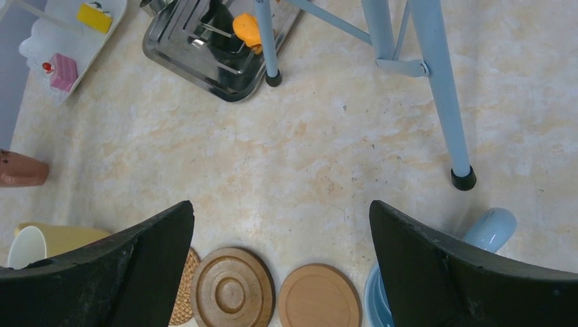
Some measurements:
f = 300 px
If this photo were mirrored left to right, would the yellow cup at 41,242 end up on the left half?
Answer:
no
Moving the yellow cup at 41,242 away from the photo's centre by pushing: which side is the pusher on, right or left?
Answer:
right
Suppose you stand behind the camera facing the same way. Which shoulder, right or left, is the blue cup at 487,231 farther from?
Answer:
left
If the robot shifts sideways to the camera's right, does it go toward or away from the woven coaster at 185,296?
Answer:
away from
